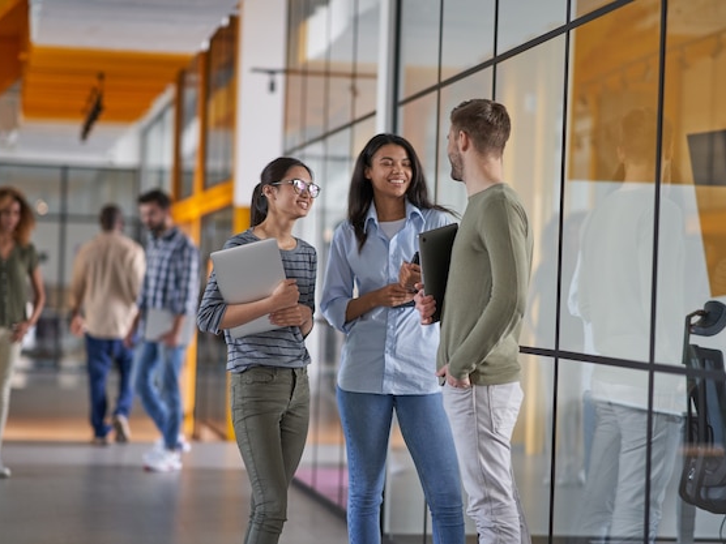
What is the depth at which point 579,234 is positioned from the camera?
167 inches

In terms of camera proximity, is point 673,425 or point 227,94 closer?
point 673,425

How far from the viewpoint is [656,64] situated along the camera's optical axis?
381 centimetres

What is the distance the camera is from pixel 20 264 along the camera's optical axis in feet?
26.2

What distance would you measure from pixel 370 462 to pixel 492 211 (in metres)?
1.23

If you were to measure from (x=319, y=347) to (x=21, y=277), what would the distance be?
6.53 feet

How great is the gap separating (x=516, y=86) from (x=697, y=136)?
0.98 metres

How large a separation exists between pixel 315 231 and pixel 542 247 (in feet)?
13.6

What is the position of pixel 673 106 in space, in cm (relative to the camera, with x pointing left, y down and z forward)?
(-97, -52, 385)

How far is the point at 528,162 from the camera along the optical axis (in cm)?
487

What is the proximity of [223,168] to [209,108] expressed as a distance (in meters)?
1.38

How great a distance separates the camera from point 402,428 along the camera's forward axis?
170 inches

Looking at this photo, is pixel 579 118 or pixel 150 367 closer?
pixel 579 118

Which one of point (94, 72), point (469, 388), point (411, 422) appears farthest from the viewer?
point (94, 72)

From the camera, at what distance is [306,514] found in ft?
22.9

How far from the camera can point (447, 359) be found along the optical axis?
3.71 metres

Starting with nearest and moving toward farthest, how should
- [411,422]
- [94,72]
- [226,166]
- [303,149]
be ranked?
1. [411,422]
2. [303,149]
3. [226,166]
4. [94,72]

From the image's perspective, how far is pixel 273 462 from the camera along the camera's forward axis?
4.01 meters

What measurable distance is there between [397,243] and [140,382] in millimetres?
4813

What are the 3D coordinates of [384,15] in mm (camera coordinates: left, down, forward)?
(-110, -1313, 6324)

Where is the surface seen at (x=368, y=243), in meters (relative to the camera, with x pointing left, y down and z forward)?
(-0.02, -0.10, 4.39)

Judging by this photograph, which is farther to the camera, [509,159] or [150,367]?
[150,367]

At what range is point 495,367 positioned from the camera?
364 cm
